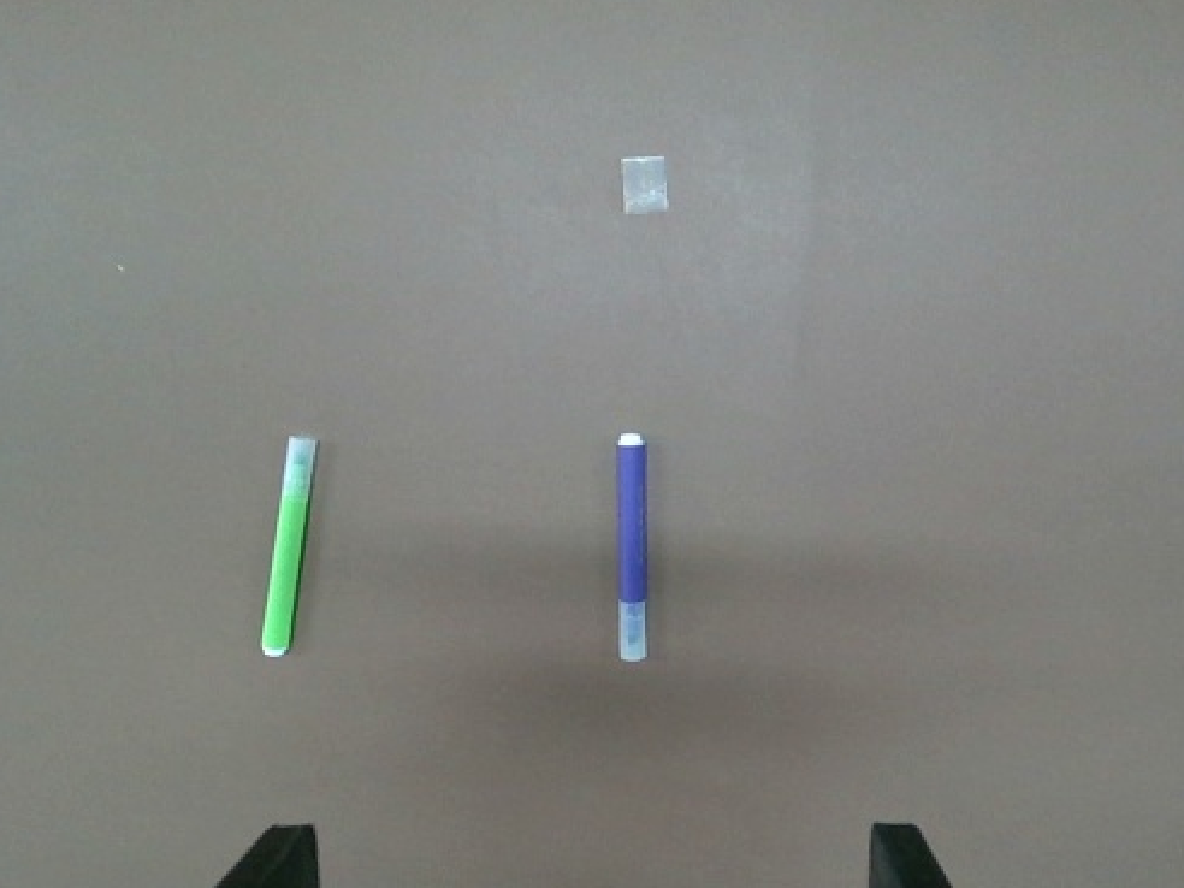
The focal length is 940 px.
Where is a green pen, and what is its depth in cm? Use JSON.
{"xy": [292, 549], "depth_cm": 54.6}
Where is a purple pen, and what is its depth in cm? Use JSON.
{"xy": [631, 549], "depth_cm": 53.6}
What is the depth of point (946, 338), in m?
0.522
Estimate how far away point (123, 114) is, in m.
0.521
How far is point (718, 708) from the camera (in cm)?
55.6
